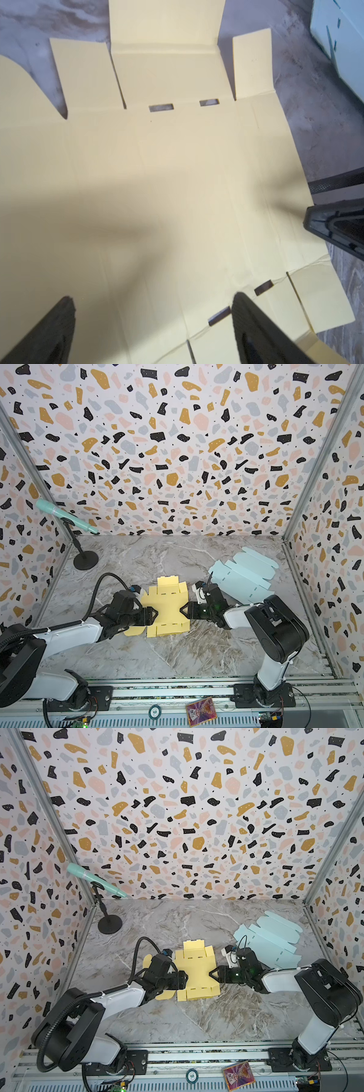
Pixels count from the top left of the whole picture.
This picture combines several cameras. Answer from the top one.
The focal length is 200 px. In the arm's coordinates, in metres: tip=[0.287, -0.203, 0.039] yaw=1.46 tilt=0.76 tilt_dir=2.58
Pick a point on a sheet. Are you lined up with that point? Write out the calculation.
Sheet: at (117, 189)
Spot straight below the gripper: (129, 292)
Error right in the image ≈ -0.010 m
Error up in the image ≈ 0.058 m
Image right, in the arm's axes = (cos(yaw), sin(yaw)) = (cos(1.46), sin(1.46)) = (0.111, 0.994)
Image up, in the arm's axes = (-sin(yaw), cos(yaw)) = (-0.994, 0.111)
Move = error right × image right + error up × image up = -0.010 × (0.111, 0.994) + 0.058 × (-0.994, 0.111) = (-0.059, -0.004) m
Goal = tip + move = (0.287, -0.203) + (-0.059, -0.004) = (0.228, -0.207) m
Distance to move = √((-0.059)² + (-0.004)²) = 0.059 m
Lined up (within 0.02 m)? 0.059 ≥ 0.02, so no
